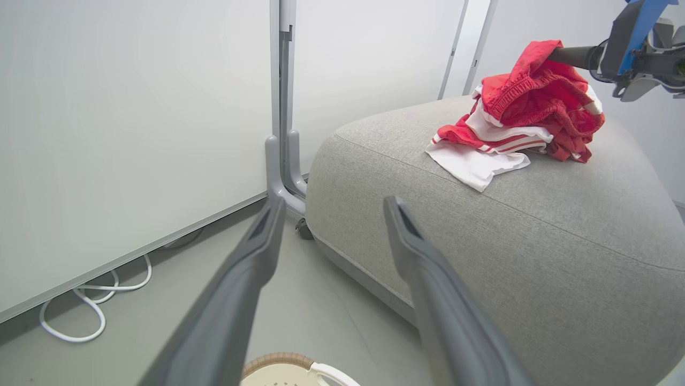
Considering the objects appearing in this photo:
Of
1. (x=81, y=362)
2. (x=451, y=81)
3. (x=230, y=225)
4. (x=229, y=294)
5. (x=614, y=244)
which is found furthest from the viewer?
(x=451, y=81)

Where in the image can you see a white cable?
(102,321)

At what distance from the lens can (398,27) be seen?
3.034ft

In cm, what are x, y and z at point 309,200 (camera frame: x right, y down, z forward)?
(-6.9, 3.2, 54.2)

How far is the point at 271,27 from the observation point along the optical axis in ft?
1.88

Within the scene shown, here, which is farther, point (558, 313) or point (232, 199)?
point (232, 199)

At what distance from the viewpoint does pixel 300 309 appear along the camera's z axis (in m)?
0.53

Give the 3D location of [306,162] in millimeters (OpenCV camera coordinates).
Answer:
(-118, -75, 857)

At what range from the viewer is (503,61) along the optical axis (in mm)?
1198

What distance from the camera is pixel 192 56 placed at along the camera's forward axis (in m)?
0.47

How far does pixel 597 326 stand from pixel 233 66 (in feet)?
2.27

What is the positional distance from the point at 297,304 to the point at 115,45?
0.55m

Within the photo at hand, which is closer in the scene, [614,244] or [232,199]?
[614,244]

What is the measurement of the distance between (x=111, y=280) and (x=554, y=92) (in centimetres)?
86.6

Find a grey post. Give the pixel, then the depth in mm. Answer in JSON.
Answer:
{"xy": [281, 106], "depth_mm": 689}

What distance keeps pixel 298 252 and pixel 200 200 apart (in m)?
0.27

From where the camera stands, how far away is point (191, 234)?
67.8 centimetres

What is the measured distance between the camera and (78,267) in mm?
444

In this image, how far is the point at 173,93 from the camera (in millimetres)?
468
